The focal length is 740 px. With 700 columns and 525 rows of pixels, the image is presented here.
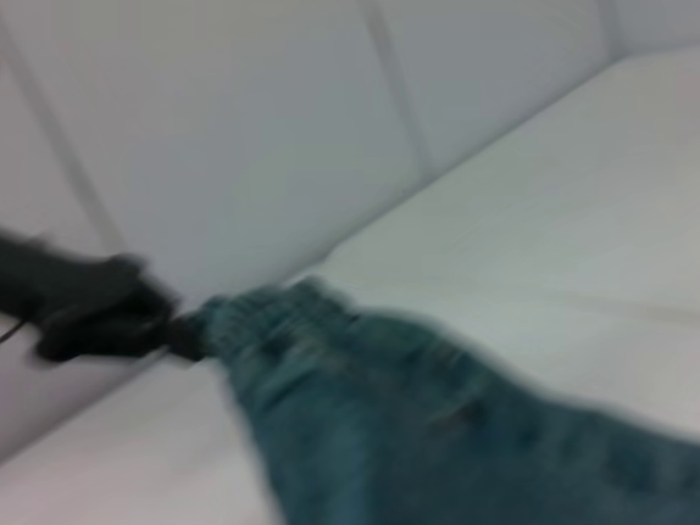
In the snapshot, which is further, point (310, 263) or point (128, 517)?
point (310, 263)

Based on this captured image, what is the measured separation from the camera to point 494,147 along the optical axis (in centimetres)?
102.5

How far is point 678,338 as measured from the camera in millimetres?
457

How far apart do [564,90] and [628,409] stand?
742mm

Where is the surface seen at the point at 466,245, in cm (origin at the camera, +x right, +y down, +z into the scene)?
(12.0, -1.8, 75.3)

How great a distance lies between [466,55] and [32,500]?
709 millimetres

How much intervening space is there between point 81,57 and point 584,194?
51.6cm

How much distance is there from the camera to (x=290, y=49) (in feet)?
2.746

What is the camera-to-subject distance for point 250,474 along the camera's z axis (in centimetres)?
53.7

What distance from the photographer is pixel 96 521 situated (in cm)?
57.2

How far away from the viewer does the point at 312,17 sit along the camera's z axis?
0.845 meters

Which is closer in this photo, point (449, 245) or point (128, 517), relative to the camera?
point (128, 517)

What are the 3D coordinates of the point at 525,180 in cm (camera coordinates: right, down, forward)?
(20.5, -9.6, 85.8)

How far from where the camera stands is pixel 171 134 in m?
0.786

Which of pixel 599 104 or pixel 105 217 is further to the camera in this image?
pixel 599 104

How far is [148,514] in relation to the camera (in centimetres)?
54.9

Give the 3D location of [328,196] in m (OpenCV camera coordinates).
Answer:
(-0.026, -0.080, 0.894)

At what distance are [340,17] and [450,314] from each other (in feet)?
1.368

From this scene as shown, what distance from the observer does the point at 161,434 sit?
66.7 cm

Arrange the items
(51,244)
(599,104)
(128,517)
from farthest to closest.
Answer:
1. (599,104)
2. (51,244)
3. (128,517)

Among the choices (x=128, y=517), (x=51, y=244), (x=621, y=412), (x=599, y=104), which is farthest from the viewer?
(x=599, y=104)

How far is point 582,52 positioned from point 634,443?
814 mm

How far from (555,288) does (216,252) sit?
15.74 inches
